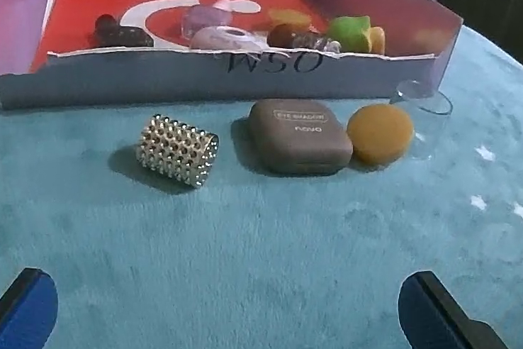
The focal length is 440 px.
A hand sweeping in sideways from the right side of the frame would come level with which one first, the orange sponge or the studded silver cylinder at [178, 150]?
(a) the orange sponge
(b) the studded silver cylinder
a

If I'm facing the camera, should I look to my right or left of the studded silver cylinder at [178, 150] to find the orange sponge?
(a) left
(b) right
a

